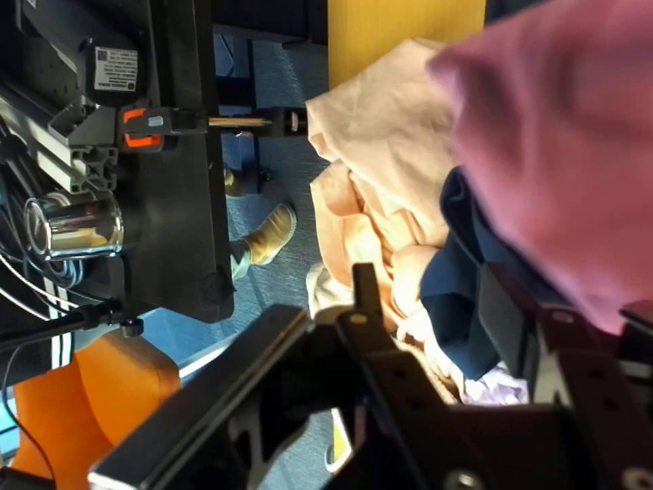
Is the spot at (88, 268) nearer to the camera than the spot at (360, 396), or the other way round?
The spot at (360, 396)
Is the spot at (262, 200) nearer to the camera than the spot at (43, 79), or the other way round?
The spot at (43, 79)
Is the spot at (204, 111) nearer to the camera than the spot at (305, 229), or the other way round?
The spot at (204, 111)
What's the distance to the spot at (560, 384) from the camera position?
4.0in
Say how far the spot at (43, 79) is from the spot at (88, 268).
7.2in
distance the spot at (305, 229) and the spot at (560, 384)
54.0in
